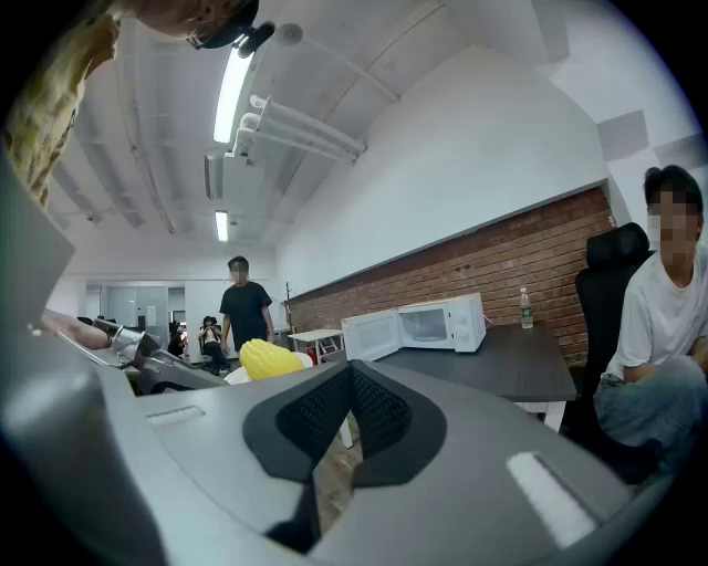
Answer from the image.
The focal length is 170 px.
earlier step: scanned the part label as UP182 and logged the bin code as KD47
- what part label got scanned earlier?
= the part label scanned earlier was UP182.
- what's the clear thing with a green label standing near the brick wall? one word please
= bottle
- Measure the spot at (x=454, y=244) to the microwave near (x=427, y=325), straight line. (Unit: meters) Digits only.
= 0.64
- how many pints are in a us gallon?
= 8 pints
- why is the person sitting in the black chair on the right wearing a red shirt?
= the shirt on the person in that chair is actually white, not red.
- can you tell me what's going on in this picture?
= it's a wide fisheye view from a gripper in a bright room, with a few people around, a table against a wall and some objects in front of the jaws.
